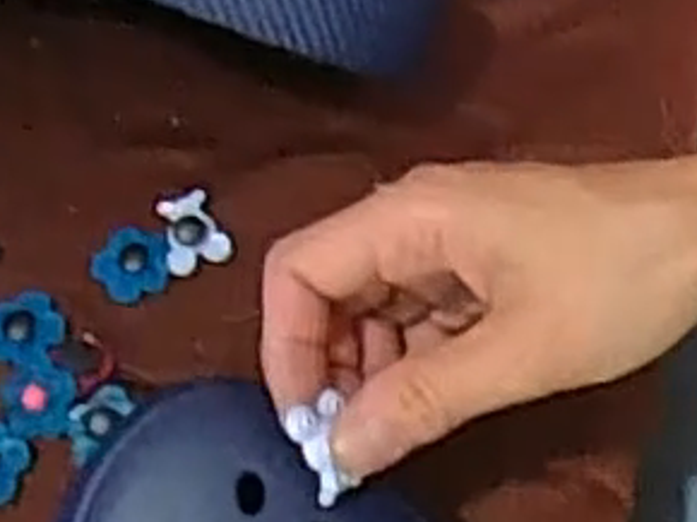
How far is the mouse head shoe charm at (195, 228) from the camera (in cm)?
46.2
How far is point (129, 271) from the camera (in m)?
0.454
